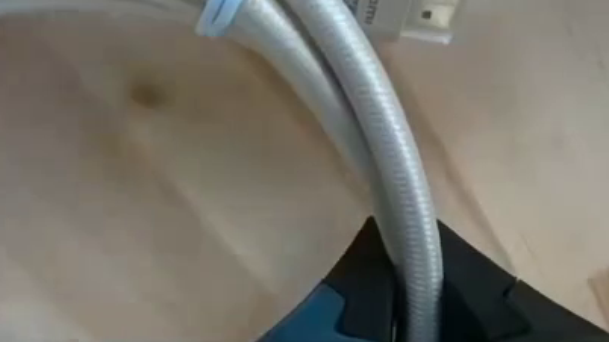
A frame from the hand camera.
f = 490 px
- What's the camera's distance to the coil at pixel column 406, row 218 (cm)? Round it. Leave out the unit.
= 8
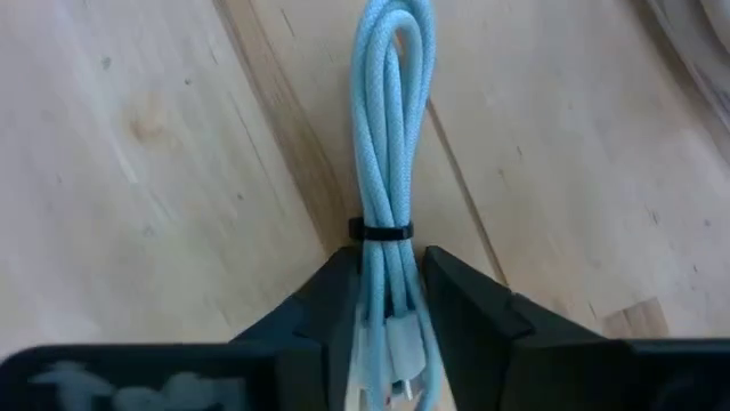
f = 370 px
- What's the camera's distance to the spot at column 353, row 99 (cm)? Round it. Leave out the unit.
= 9
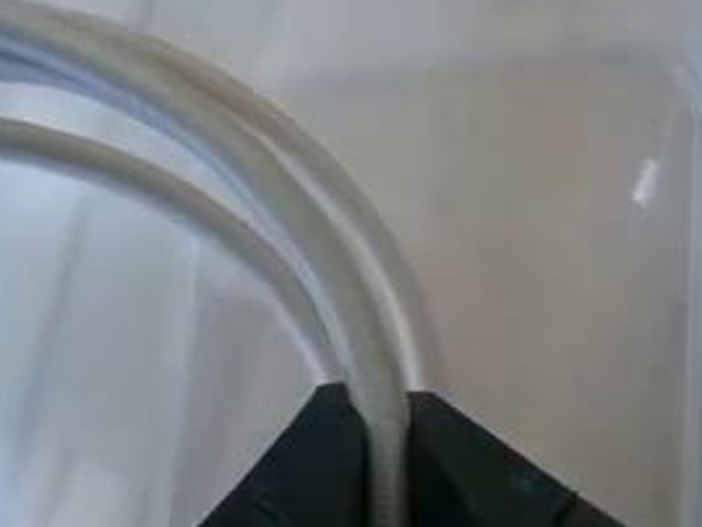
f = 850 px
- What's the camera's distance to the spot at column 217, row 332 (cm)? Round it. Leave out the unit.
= 21
